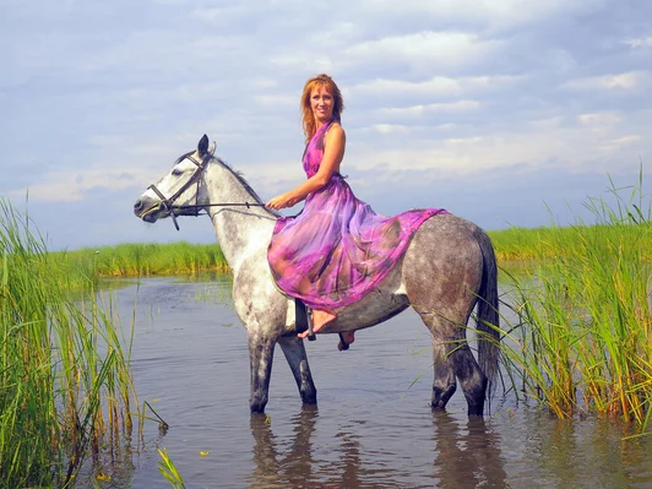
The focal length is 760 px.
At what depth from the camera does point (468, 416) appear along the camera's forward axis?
604 centimetres

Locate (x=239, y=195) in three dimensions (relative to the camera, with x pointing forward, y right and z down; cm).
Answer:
(658, -75, -43)

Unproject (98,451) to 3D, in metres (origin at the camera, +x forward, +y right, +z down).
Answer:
(5.51, -1.65, 1.51)

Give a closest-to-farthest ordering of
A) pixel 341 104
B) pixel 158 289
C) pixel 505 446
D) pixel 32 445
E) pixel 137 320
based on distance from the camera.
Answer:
pixel 32 445 < pixel 505 446 < pixel 341 104 < pixel 137 320 < pixel 158 289

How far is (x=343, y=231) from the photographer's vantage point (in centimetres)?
598

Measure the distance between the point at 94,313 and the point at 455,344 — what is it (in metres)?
2.67

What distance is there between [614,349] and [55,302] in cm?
397

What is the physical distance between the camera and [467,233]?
574 centimetres

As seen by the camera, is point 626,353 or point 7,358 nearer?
point 7,358

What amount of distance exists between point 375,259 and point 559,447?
73.4 inches

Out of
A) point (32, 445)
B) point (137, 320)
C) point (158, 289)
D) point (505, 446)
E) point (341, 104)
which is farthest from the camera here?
point (158, 289)

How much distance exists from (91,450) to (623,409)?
155 inches

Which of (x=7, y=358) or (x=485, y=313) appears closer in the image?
(x=7, y=358)

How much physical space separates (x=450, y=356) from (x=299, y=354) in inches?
55.8

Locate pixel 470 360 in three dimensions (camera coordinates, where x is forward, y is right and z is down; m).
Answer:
(5.85, 1.11, 0.90)

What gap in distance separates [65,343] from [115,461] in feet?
2.96

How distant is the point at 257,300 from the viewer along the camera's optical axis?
6226 mm

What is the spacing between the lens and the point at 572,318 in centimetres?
574

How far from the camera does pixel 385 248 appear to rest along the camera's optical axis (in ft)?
18.9

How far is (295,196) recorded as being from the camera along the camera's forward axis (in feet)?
20.2

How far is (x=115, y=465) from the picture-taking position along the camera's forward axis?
5.26 meters

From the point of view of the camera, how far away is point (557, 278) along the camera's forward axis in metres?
6.09
